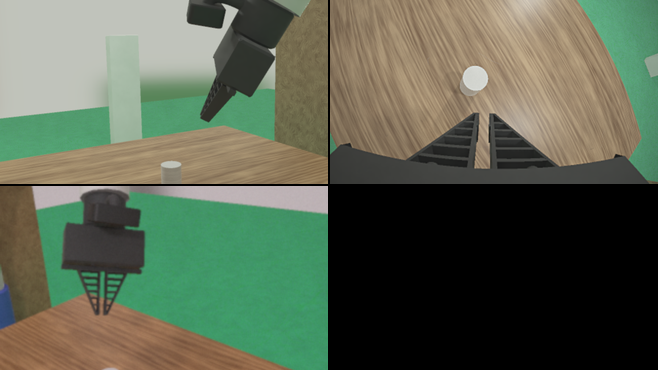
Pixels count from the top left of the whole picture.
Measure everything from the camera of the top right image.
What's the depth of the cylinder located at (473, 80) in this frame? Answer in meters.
0.192 meters

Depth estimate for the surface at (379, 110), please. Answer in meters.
0.201 meters

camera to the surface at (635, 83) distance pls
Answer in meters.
1.351 meters

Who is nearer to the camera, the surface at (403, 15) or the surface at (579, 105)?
the surface at (403, 15)

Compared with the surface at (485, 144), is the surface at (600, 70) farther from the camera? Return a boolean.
true

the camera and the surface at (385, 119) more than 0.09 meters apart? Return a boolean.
true

